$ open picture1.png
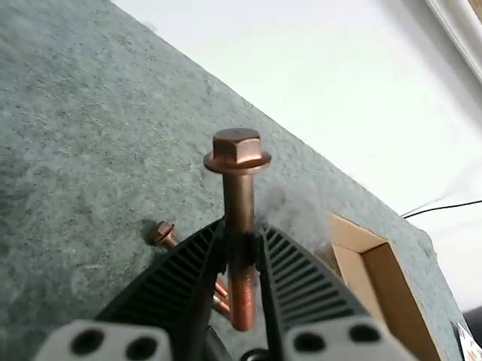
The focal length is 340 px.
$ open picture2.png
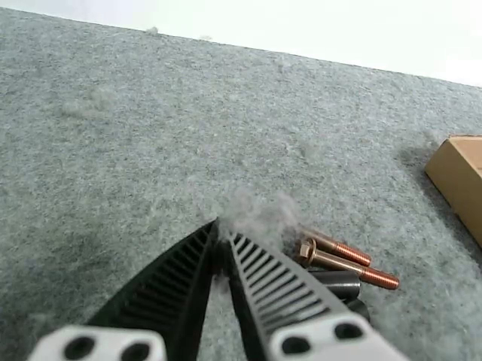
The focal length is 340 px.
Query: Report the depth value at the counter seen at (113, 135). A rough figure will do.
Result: 11 in.
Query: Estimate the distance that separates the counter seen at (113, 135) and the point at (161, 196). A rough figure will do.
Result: 3 in.
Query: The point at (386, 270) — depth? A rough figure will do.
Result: 9 in.
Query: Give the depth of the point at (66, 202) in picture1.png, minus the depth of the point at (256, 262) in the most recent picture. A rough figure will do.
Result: 4 in.
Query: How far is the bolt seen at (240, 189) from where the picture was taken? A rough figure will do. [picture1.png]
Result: 5 in.
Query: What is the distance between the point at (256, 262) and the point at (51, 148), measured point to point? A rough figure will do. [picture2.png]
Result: 8 in.
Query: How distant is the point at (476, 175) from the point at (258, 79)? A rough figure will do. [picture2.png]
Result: 9 in.
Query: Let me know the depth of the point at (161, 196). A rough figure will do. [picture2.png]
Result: 9 in.
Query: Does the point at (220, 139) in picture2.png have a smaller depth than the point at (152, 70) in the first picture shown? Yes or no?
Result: Yes.
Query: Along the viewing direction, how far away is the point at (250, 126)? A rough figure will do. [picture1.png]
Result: 18 in.
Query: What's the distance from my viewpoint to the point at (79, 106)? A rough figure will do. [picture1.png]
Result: 10 in.
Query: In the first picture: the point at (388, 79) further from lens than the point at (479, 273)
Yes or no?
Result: No.
